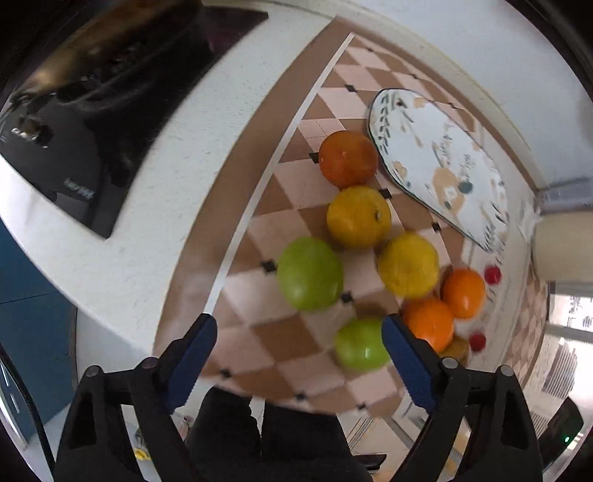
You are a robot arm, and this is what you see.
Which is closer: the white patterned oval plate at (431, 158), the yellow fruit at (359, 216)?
I'd say the yellow fruit.
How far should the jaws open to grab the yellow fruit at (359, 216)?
About 53 millimetres across.
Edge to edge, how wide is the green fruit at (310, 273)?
Probably around 54 millimetres.
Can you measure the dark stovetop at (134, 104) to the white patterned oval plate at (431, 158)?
Around 375 millimetres.
